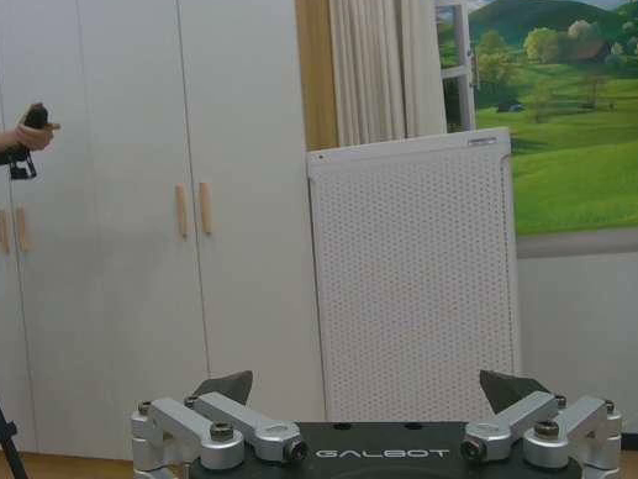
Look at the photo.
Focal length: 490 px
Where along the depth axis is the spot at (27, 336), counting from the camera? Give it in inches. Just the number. 71.4
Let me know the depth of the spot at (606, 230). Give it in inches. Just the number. 63.1
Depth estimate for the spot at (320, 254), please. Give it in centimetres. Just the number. 138.6
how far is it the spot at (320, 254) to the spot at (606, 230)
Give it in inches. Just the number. 39.4
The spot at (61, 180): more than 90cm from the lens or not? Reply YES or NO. YES
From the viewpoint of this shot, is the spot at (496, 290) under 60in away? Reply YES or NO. YES
